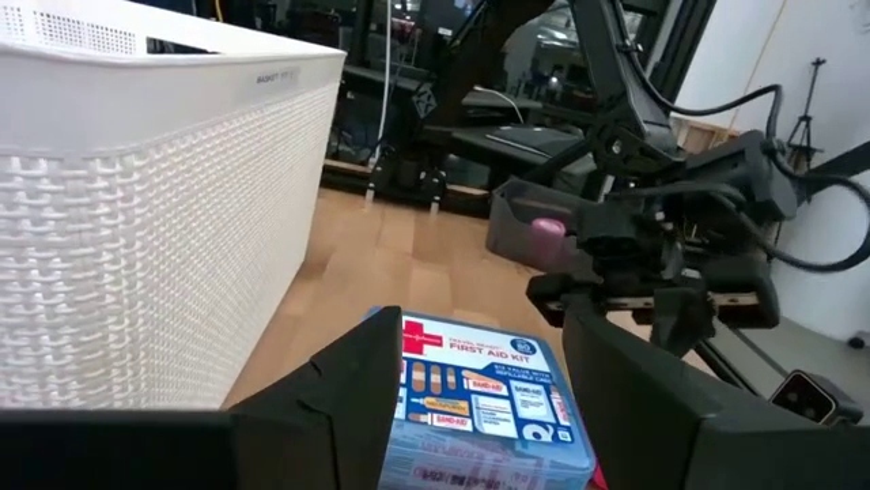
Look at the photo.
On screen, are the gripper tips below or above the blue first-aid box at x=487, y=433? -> above
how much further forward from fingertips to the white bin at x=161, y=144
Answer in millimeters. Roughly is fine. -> 45 millimeters
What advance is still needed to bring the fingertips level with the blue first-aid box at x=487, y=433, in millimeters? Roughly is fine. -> 118 millimeters
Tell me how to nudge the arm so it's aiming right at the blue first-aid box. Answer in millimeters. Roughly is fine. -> right by 19 millimeters and down by 142 millimeters
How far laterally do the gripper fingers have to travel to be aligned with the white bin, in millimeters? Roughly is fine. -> left by 99 millimeters
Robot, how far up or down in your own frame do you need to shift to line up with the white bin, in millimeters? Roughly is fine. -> up by 39 millimeters
